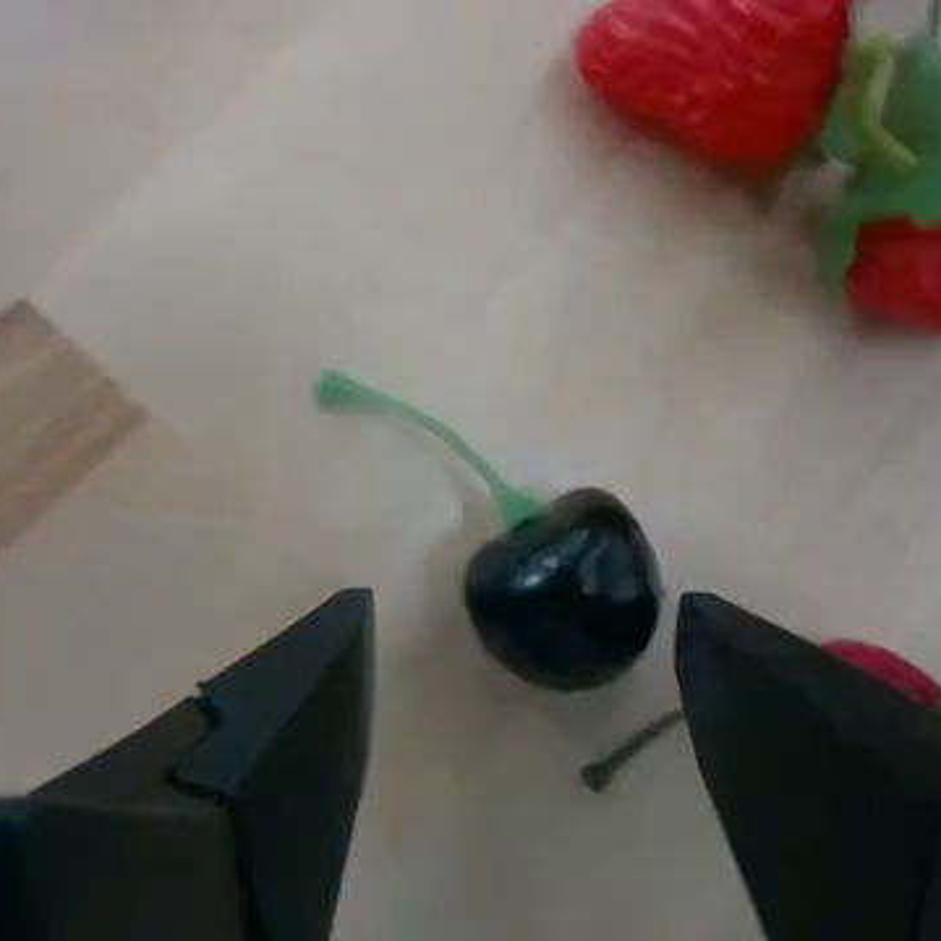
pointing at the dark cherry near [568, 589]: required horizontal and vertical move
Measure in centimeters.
right: 0.4 centimetres / up: 0.8 centimetres
